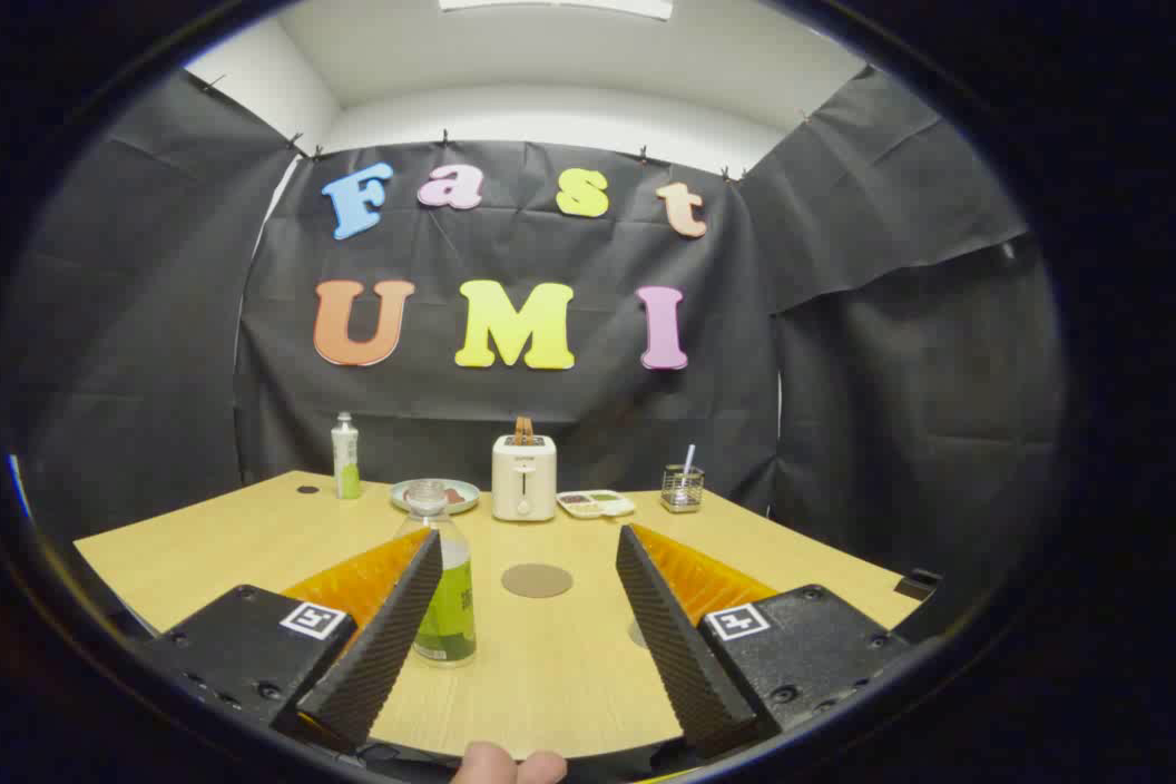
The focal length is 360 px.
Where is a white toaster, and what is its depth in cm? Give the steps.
Position in the image: (523, 462)
Edges: (492, 477), (556, 477)
Span in pixels = 556 - 492 = 64 px
Physical span ~ 11.7 cm
Distance = focal length * physical span / span in pixels = 360 * 11.7 / 64 = 65.8 cm
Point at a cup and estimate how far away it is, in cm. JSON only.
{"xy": [683, 481], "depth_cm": 68.5}
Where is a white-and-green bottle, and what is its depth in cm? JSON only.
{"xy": [444, 643], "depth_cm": 18.8}
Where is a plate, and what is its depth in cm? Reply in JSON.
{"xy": [469, 492], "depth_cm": 77.8}
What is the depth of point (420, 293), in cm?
95.6
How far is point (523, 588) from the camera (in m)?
0.368
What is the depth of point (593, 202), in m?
1.001
